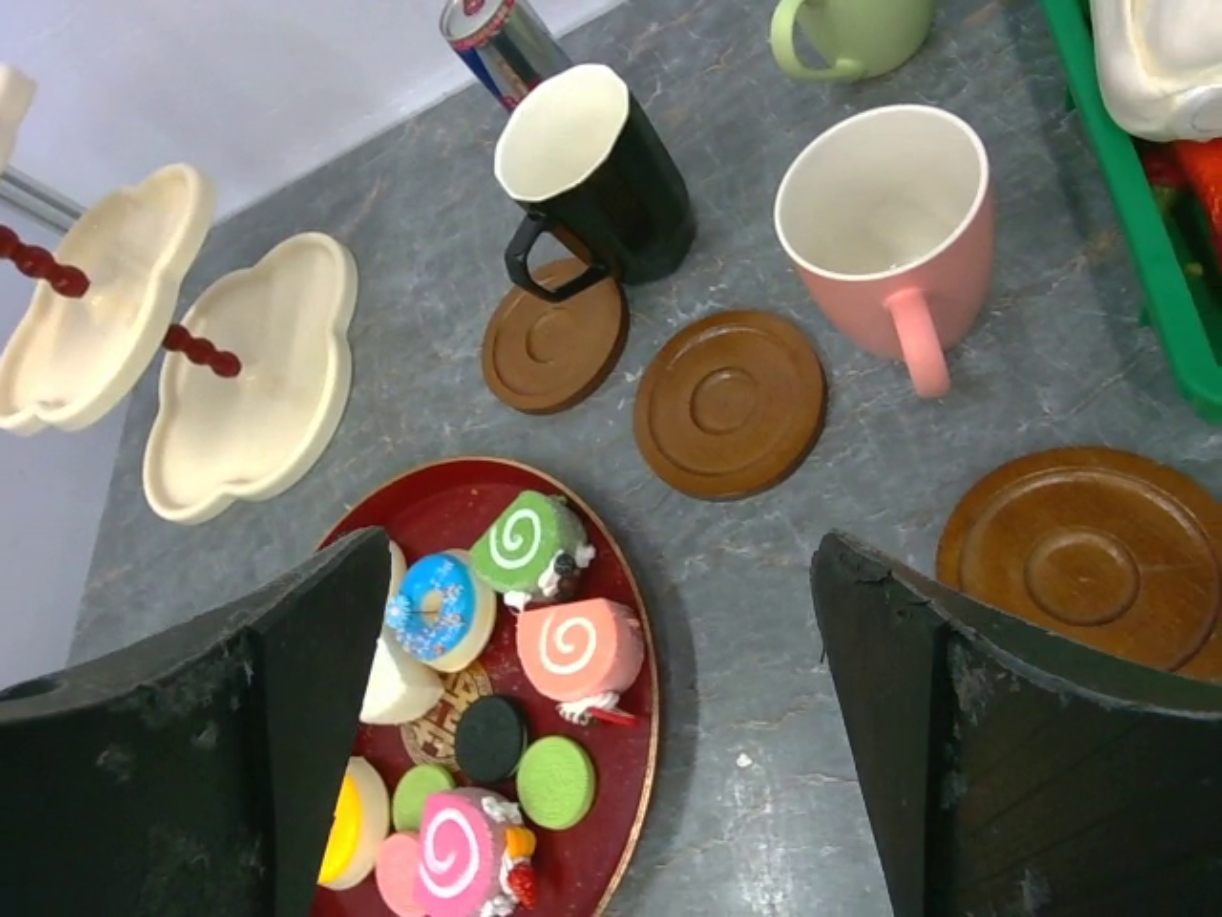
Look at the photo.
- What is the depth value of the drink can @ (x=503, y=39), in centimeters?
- ~43.3 cm.
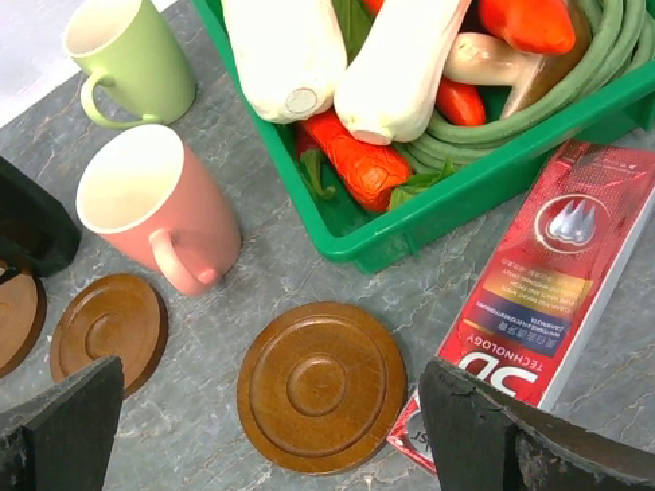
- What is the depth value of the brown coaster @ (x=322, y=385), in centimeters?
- ~32.8 cm.
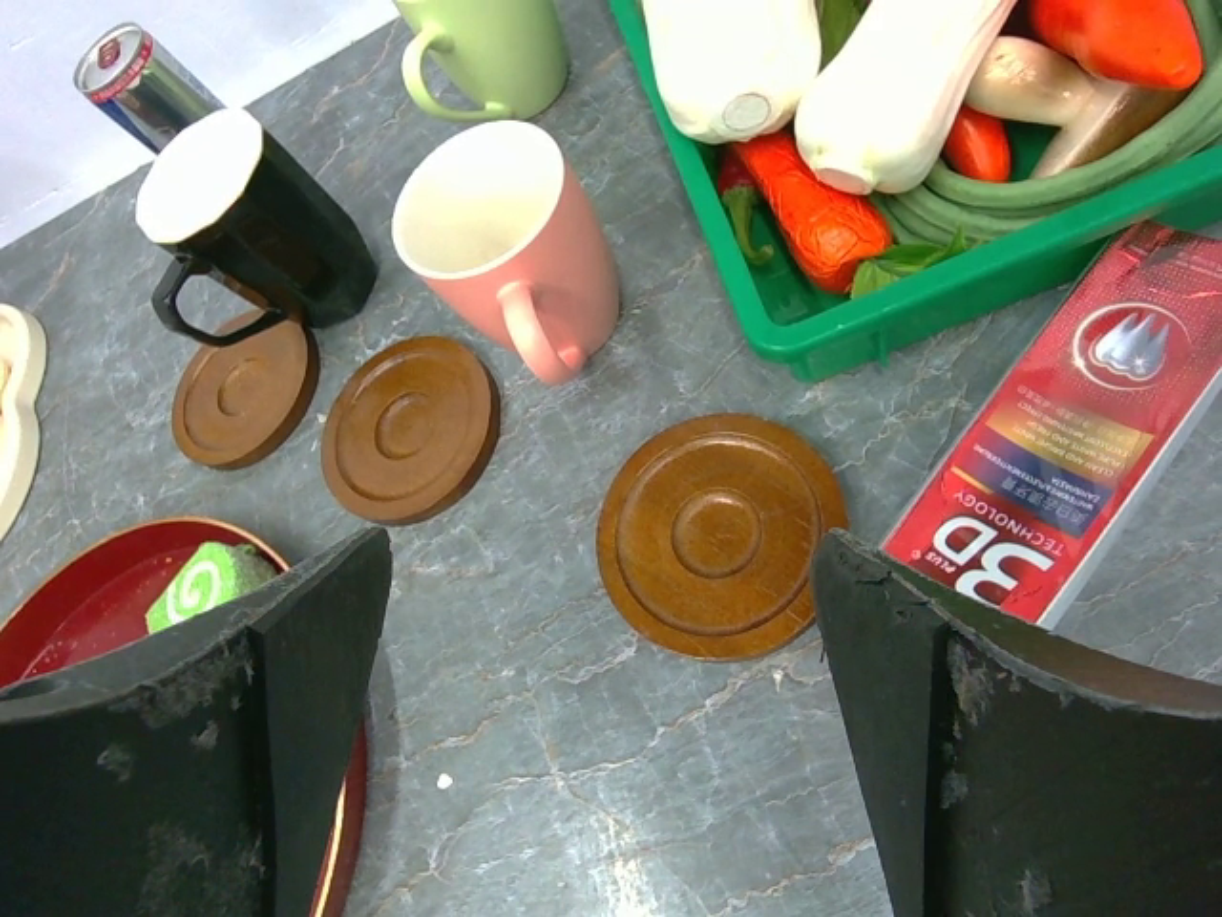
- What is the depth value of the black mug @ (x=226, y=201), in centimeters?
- ~36.8 cm.
